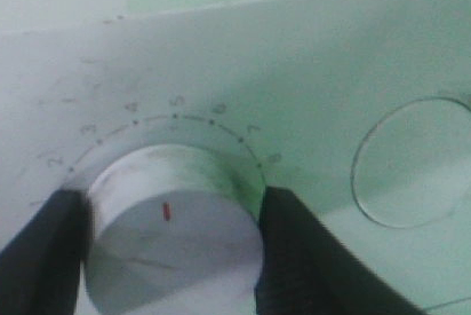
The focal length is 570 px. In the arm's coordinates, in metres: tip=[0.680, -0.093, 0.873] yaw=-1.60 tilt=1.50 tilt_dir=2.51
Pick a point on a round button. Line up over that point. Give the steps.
Round button: pixel (420, 162)
Where the gripper would land: (168, 239)
Error right in the picture ≈ -0.010 m (measured parallel to the ground, though from here the point appears right of the landing spot)
Error up in the picture ≈ 0.000 m
Picture right, in the arm's axes = (cos(yaw), sin(yaw)) = (cos(-1.60), sin(-1.60)) = (-0.029, -1.000)
Picture up, in the arm's axes = (-sin(yaw), cos(yaw)) = (1.000, -0.029)
Move = error right × picture right + error up × picture up = -0.010 × (-0.029, -1.000) + 0.000 × (1.000, -0.029) = (0.000, 0.010) m
Target = tip + move = (0.680, -0.093) + (0.000, 0.010) = (0.680, -0.083) m
Length of the move = √(0.000² + 0.010²) = 0.010 m
Already lined up (within 0.02 m)? 0.010 < 0.02, so yes
